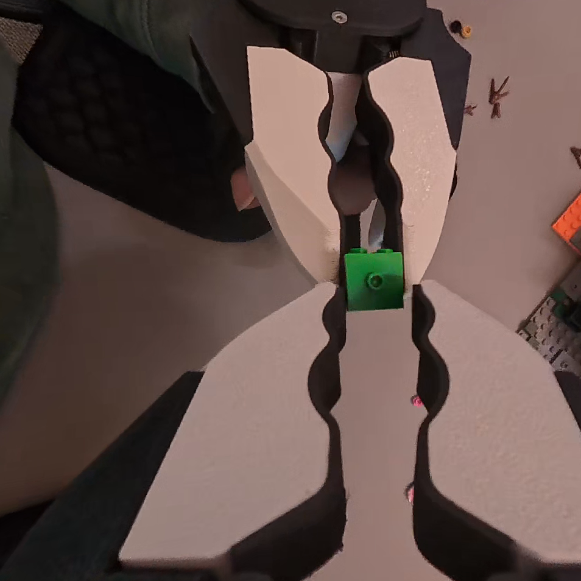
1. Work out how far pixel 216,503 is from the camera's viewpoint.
Somewhere near 7.1 cm.
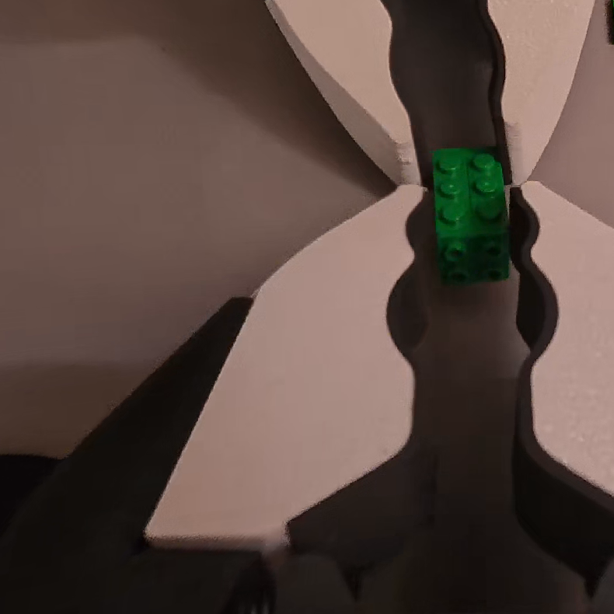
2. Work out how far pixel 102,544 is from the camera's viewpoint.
Somewhere near 7.3 cm.
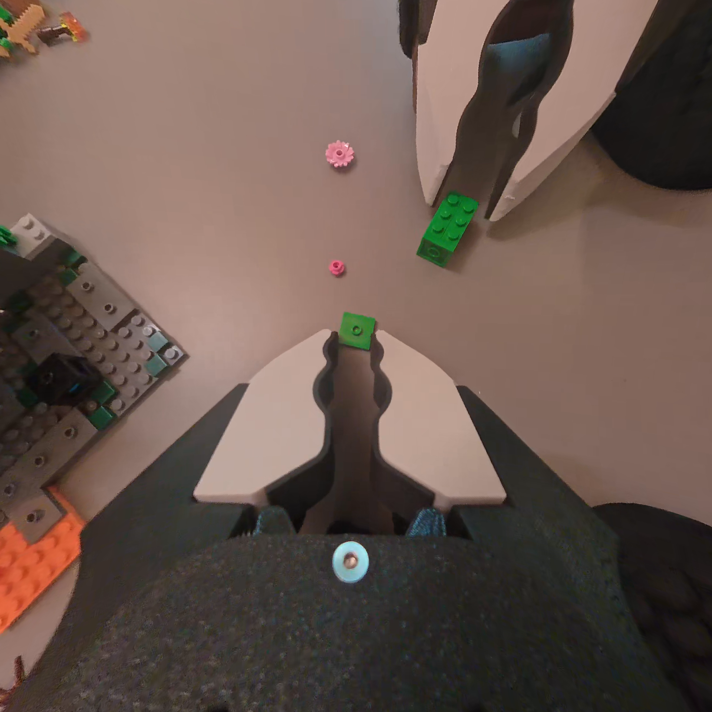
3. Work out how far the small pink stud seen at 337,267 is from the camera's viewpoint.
Somewhere near 15.3 cm.
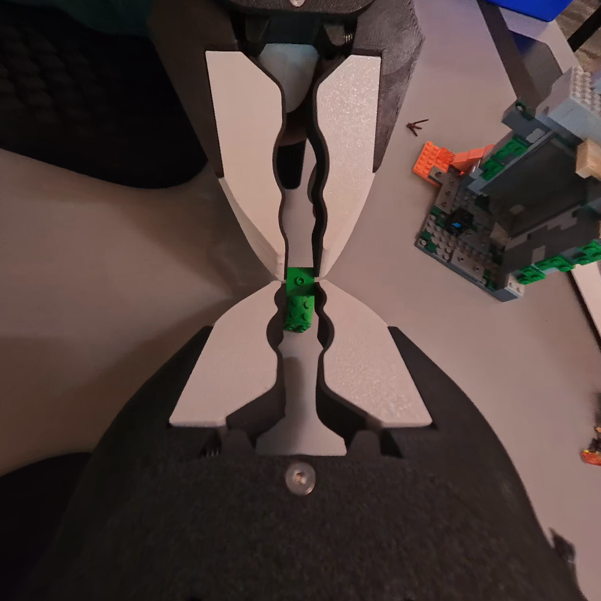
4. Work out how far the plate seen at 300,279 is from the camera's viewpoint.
Somewhere near 14.0 cm.
